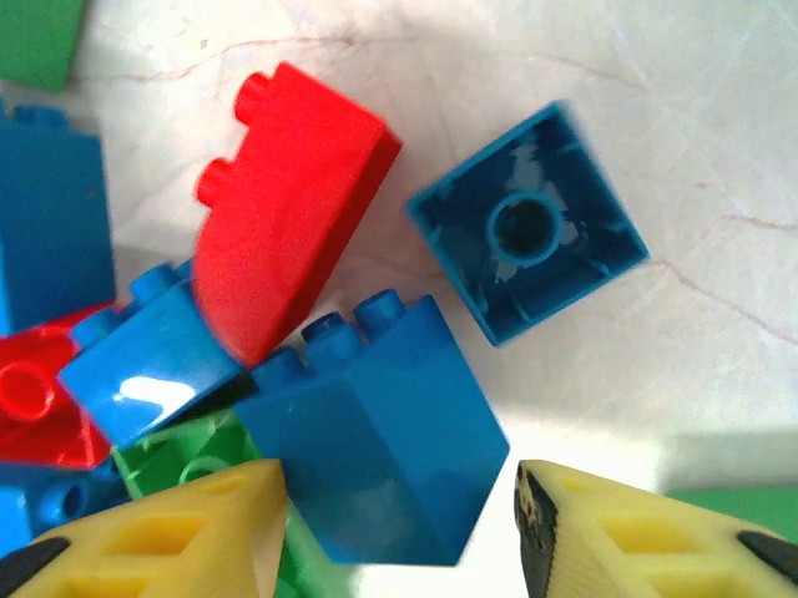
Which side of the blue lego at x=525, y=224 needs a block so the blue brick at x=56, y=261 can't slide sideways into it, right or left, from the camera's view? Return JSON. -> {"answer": "left"}
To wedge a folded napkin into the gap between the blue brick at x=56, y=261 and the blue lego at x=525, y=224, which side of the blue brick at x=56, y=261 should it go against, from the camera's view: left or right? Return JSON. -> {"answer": "right"}
